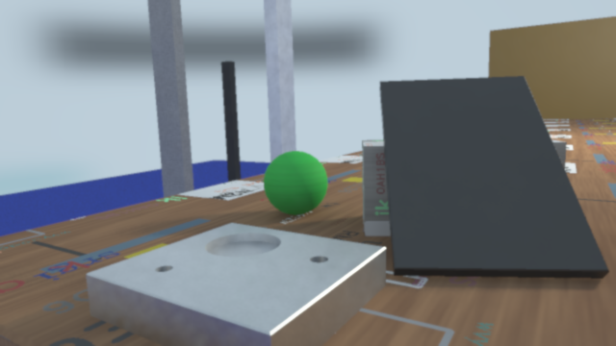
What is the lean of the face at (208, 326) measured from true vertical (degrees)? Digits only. 0
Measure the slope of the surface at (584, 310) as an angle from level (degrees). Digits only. 0
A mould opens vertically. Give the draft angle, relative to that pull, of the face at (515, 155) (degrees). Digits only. 49
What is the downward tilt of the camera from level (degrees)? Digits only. 9
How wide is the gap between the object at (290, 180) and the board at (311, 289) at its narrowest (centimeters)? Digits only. 6
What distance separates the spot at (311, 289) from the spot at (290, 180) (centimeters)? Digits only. 14
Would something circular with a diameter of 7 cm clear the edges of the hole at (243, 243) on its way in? Nope
